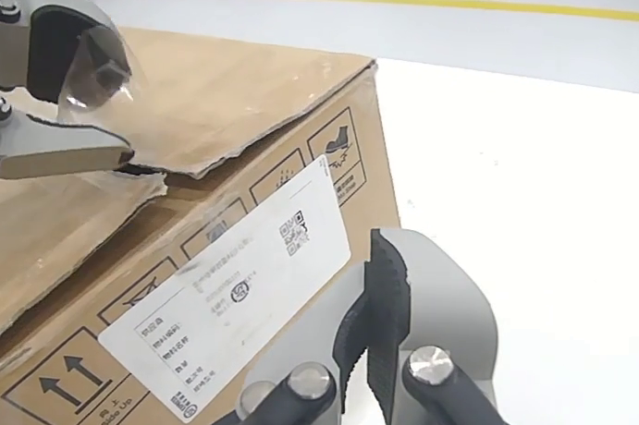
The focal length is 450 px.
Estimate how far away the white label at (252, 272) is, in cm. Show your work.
True size ≈ 12.6 cm
Endpoints: (141, 382), (335, 191)
Apparent size = √((335 − 141)² + (382 − 191)²) = 272 px
Distance = focal length × true size ÷ apparent size = 450 × 12.6 ÷ 272 = 20.8 cm
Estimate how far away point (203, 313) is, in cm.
19.5
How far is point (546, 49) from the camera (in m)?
1.834
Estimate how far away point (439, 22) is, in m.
2.159
